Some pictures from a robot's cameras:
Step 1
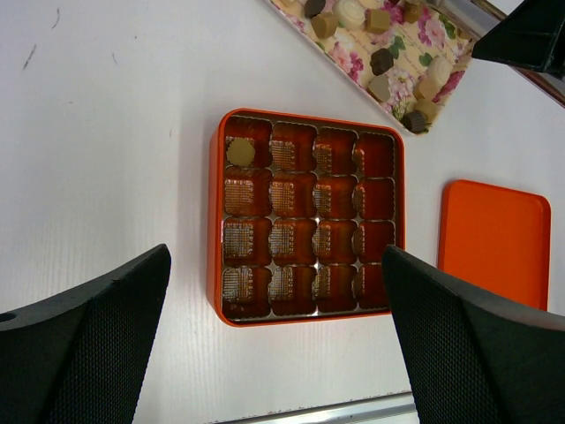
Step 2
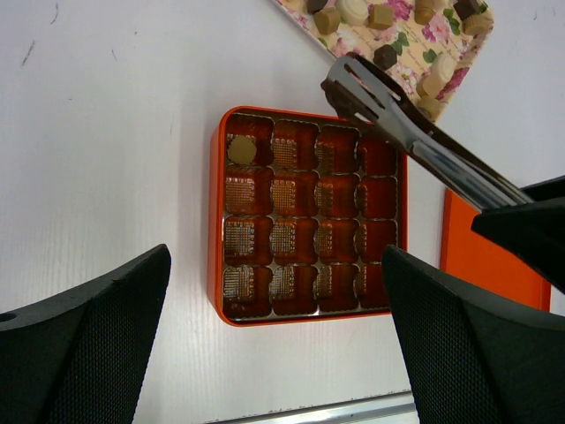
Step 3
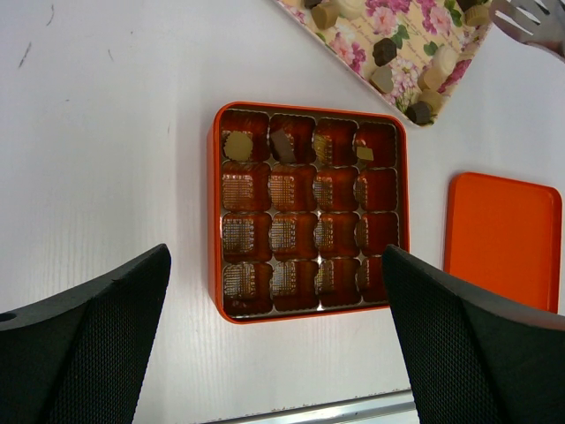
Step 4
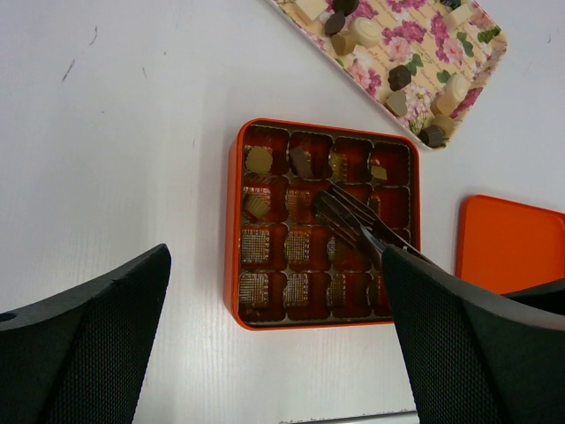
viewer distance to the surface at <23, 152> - 11.5 in.
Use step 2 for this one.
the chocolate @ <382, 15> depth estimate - 14.7 in.
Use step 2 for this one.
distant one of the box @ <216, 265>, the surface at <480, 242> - The surface at <480, 242>.
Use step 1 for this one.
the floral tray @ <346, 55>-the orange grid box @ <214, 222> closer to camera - The orange grid box.
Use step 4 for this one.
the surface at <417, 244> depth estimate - 13.3 in.
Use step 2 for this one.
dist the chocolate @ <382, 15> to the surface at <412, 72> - 2.9 in.
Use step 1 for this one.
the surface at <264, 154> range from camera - 12.9 in.
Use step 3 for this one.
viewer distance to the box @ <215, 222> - 10.9 in.
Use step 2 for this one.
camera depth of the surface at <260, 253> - 12.8 in.
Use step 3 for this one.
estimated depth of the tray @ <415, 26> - 15.8 in.
